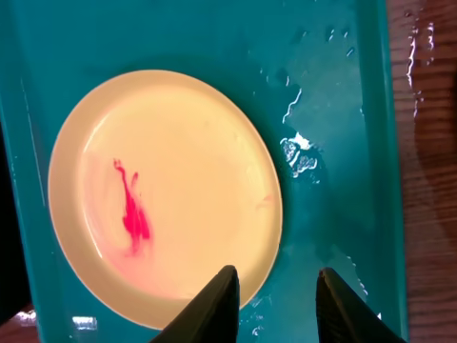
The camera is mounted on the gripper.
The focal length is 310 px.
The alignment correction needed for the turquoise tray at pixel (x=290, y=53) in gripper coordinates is 9 mm right and 57 mm up.
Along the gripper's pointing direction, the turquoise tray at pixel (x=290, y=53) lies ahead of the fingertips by 143 mm.
